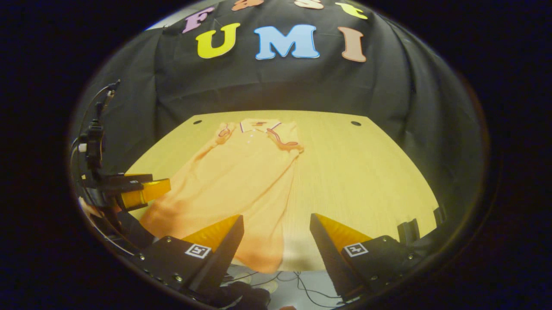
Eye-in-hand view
Pixel [286, 204] sits ten inches from the camera.
Measured in 3D, the distance from pixel [257, 252] to pixel [271, 71] is thirty-three inches.
The scene depth at pixel [257, 252] is seven inches.
The actual distance between pixel [380, 145] and pixel [349, 220] is close to fourteen inches.
Out of pixel [380, 145] and pixel [242, 64], closest to the camera is pixel [380, 145].
